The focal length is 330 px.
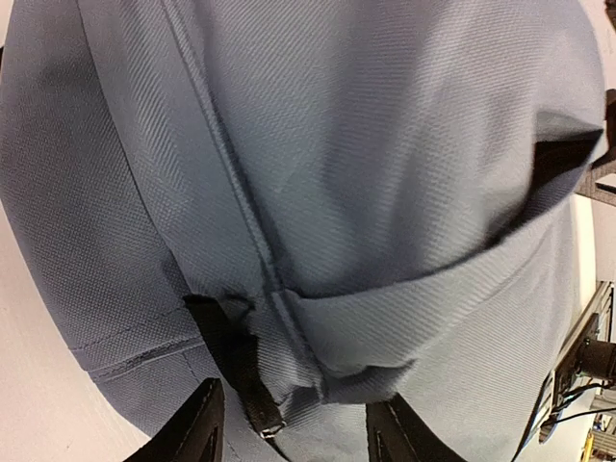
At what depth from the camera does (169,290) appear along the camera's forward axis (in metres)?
0.111

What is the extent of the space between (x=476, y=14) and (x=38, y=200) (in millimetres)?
132

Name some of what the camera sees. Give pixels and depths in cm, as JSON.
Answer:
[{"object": "short black strap", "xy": [226, 347], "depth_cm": 10.4}]

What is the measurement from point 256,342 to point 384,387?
0.045 meters

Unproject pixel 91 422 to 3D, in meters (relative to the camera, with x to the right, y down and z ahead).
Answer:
(-0.120, 0.113, 0.139)

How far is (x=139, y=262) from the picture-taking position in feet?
0.347

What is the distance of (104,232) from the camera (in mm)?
98

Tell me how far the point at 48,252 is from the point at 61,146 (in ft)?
0.116

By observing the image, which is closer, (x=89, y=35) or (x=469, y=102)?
(x=469, y=102)

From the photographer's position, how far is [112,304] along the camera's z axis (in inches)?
3.98

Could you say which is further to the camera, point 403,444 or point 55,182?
point 55,182

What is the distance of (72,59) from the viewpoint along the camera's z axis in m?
0.081

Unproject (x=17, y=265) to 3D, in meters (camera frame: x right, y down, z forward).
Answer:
(-0.149, 0.021, 0.128)

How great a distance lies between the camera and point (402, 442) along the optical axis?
6.1cm

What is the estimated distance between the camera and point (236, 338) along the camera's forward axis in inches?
4.10

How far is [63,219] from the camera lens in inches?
3.50

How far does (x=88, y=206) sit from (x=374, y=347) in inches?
3.86

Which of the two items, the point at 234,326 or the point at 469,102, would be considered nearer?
the point at 469,102
